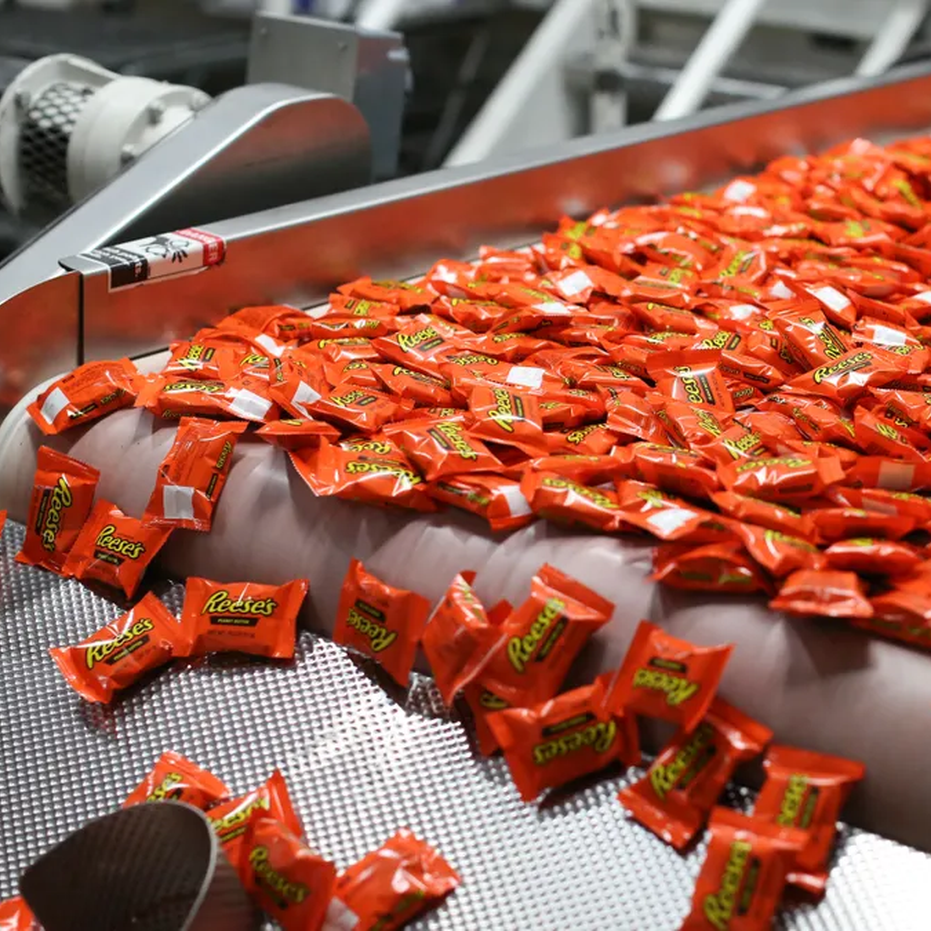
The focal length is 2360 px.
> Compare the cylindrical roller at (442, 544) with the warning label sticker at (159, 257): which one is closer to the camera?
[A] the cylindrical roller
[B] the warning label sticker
A
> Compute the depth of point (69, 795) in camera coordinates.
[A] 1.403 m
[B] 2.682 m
A
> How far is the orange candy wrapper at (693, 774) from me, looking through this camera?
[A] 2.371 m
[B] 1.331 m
B
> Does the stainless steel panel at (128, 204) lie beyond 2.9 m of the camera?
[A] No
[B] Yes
A
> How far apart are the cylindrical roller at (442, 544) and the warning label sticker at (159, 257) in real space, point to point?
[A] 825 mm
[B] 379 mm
B
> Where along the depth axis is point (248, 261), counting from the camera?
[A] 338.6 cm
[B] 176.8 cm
B
